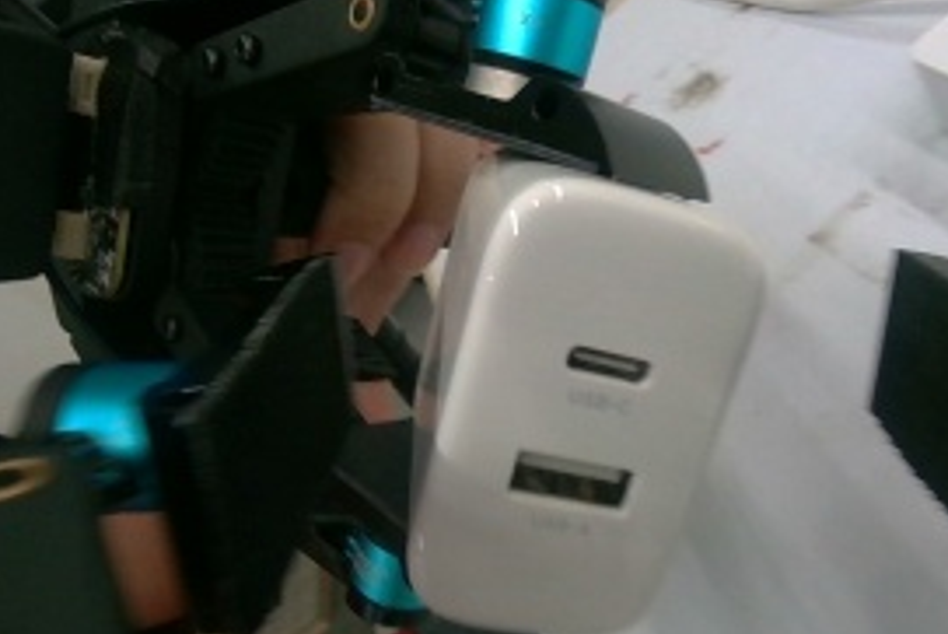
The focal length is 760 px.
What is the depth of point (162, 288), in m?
0.140
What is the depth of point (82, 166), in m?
0.141
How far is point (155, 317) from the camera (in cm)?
13.9
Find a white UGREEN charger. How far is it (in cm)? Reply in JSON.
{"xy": [599, 295], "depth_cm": 9.1}
